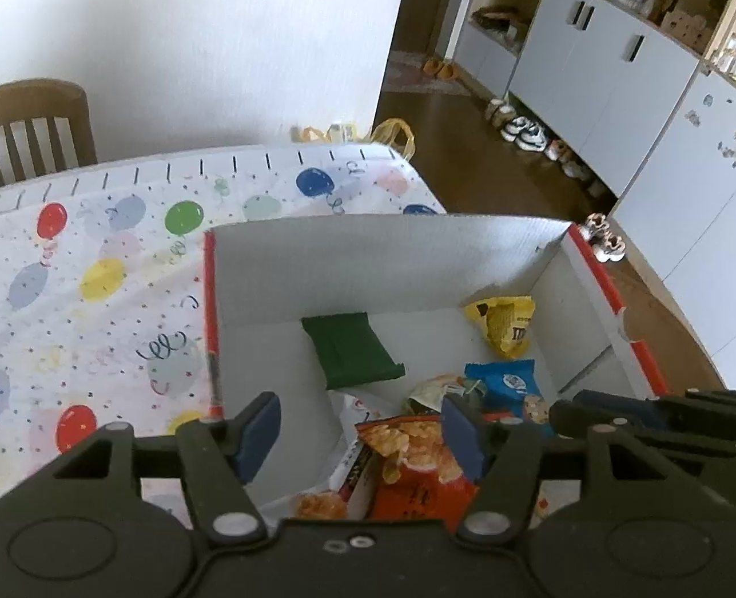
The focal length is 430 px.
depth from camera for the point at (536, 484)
72 mm
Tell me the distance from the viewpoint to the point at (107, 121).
907 mm
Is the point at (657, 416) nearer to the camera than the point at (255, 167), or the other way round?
the point at (657, 416)
